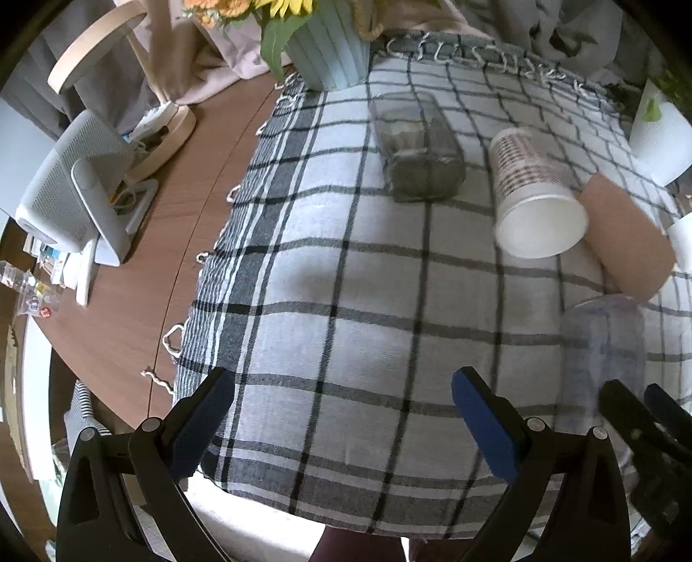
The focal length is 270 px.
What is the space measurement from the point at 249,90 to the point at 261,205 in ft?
1.077

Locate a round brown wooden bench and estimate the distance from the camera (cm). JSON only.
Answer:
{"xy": [129, 298], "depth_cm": 24.6}

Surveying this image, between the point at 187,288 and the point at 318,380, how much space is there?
0.160 m

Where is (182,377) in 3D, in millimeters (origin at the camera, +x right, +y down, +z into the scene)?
(-143, 75, 197)

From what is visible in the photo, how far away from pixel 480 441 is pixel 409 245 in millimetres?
151

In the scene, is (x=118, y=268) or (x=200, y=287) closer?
(x=200, y=287)

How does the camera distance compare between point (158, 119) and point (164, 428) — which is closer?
point (164, 428)

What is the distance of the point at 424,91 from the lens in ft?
0.854

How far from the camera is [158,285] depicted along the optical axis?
24.1cm

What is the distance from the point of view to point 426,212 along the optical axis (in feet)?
0.665

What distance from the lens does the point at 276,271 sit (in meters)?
0.209

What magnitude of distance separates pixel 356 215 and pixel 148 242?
26.2 cm

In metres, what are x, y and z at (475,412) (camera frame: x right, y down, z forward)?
(0.049, 0.044, 0.082)

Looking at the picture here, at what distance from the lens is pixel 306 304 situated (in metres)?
0.196

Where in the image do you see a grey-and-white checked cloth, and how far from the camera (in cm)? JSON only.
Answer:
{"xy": [346, 346], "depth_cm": 18.1}

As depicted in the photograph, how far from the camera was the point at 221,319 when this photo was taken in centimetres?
20.5

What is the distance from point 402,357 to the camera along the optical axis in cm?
17.2

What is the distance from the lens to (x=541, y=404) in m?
0.139
